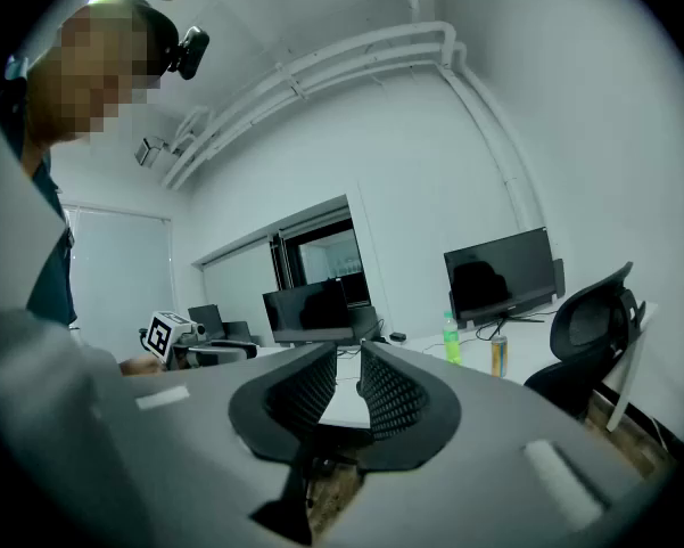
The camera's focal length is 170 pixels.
> Taking depth into account, what's the distance between the surface at 427,327 and the surface at 429,150? Give it in centimeters.
117.9 centimetres.
> Report the point-to-point distance between the surface at 340,193 and the surface at 256,244. Give it in centimeters.
98.3 centimetres.
> Given 170 centimetres, is the surface at 340,193 nearer the camera than that?
Yes.
